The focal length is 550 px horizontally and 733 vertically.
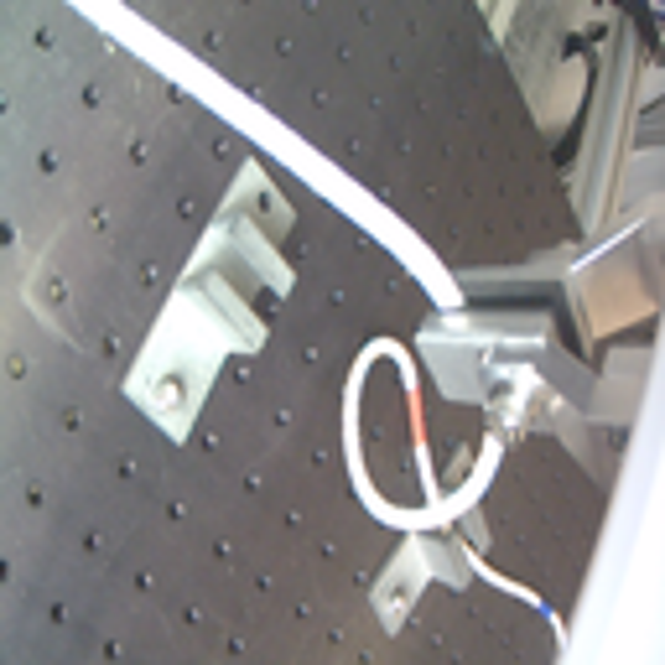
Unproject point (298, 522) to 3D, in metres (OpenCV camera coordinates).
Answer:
(-0.013, 0.064, 0.240)

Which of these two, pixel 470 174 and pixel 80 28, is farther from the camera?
pixel 470 174

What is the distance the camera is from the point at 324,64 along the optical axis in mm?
246

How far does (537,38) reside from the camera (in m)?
0.749

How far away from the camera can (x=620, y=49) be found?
62.6cm

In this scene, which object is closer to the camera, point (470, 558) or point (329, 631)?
point (329, 631)

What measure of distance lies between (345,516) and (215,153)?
5.48 inches

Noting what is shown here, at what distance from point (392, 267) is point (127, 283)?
133mm

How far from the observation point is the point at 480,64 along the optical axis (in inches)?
12.52

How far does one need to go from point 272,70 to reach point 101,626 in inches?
7.38

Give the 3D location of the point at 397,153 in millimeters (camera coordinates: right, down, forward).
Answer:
(36, -69, 274)

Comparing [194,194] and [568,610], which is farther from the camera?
[568,610]

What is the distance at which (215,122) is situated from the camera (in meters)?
0.214

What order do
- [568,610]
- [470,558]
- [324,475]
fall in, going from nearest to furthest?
[324,475], [470,558], [568,610]

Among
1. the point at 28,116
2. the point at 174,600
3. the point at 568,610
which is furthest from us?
the point at 568,610

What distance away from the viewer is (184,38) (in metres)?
0.205

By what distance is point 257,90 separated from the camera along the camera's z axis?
22.5 cm

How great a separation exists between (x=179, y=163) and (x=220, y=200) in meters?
0.021

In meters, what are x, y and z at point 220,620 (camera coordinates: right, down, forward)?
(-0.045, 0.092, 0.216)

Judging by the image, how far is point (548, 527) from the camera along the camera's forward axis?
0.367 meters

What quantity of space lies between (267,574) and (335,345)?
0.084 meters

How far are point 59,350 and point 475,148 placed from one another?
24.4cm

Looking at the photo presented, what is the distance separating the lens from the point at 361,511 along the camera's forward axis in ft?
0.861
